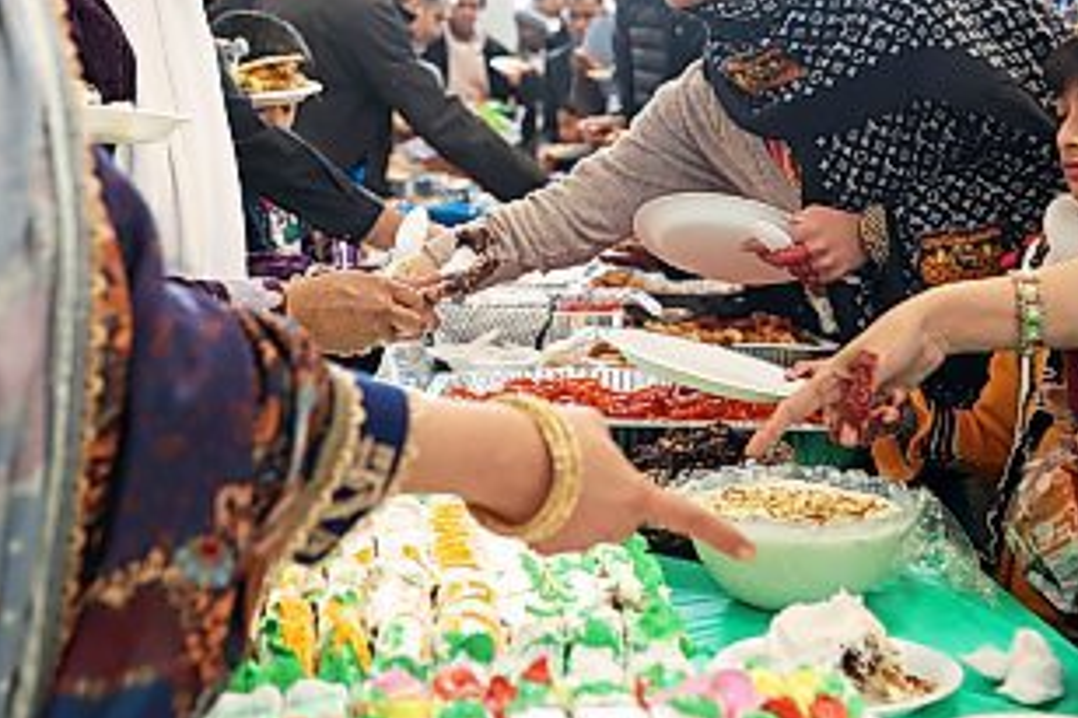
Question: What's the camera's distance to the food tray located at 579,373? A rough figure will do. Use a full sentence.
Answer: The z-distance from the camera to the food tray located at 579,373 is 13 feet.

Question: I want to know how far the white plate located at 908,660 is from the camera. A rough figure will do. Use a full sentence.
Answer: The scene depth at the white plate located at 908,660 is 10 feet.

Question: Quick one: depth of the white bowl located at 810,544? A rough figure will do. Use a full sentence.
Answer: The z-distance from the camera to the white bowl located at 810,544 is 10 feet.

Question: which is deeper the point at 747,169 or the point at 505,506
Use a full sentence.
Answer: Comparing the point at 505,506 and the point at 747,169, the more distant object is the point at 747,169.

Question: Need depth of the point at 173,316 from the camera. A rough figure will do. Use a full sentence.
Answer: The scene depth at the point at 173,316 is 7 feet.

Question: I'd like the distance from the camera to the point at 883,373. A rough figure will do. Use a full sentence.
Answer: From where the picture was taken, the point at 883,373 is about 11 feet away.

